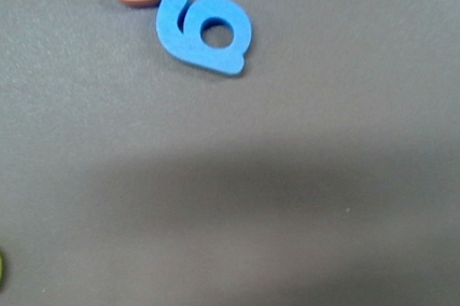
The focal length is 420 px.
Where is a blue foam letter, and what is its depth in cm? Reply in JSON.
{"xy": [182, 42], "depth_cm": 14.3}
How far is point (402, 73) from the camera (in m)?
0.160
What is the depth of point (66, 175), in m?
0.155
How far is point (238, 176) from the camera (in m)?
0.161
